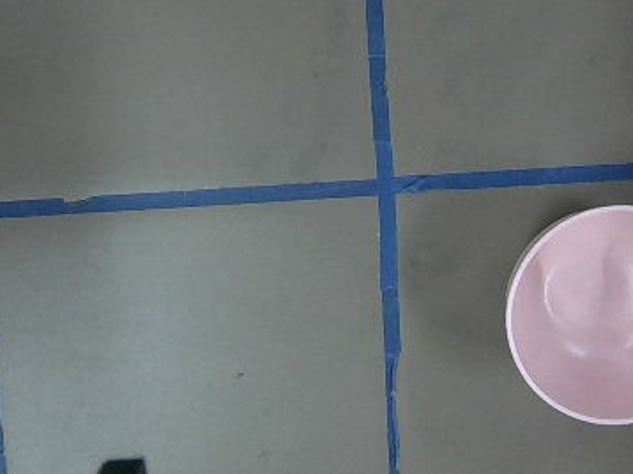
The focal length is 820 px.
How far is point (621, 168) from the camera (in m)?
0.480
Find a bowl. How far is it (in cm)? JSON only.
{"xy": [617, 303], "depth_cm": 48.5}
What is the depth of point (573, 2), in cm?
46.8
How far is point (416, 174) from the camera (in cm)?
47.9
